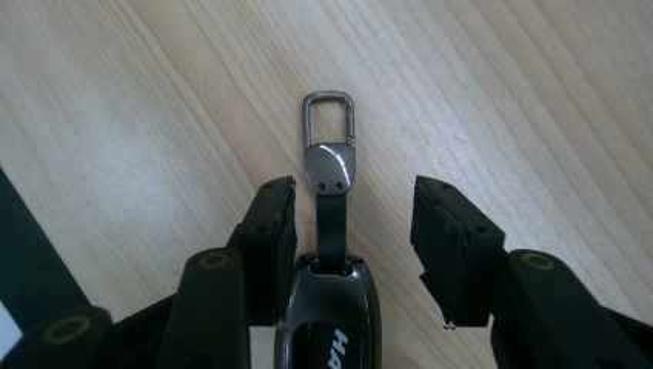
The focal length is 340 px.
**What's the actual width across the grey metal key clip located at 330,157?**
Maybe 2.1cm.

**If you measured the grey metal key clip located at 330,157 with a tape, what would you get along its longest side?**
I make the grey metal key clip located at 330,157 about 4.3cm.

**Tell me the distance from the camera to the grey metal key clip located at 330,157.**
It's 13.3cm away.

